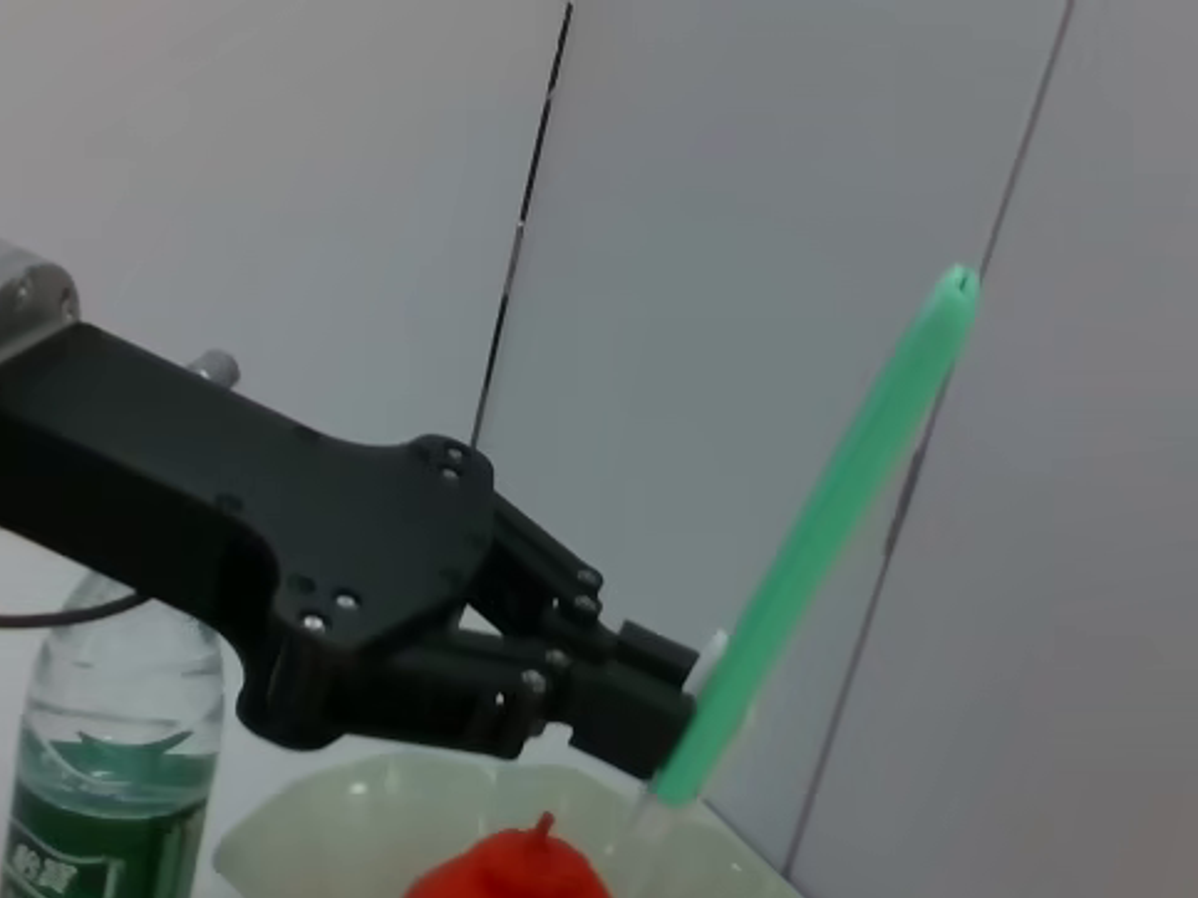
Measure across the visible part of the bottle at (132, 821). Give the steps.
Physical span ≈ 5.7 cm
Opposite edges: (10, 804), (201, 831)
Apparent span = √((201 − 10)² + (831 − 804)²) = 193 px
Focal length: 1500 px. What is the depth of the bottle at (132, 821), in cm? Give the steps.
Distance from the camera = focal length × physical span / apparent span = 1500 × 5.7 / 193 = 44.3 cm
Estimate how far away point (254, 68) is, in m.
0.846
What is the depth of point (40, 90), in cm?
80.3
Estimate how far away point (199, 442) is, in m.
0.328
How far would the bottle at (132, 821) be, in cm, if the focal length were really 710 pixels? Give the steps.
Distance from the camera = focal length × physical span / apparent span = 710 × 5.7 / 193 = 21.0 cm
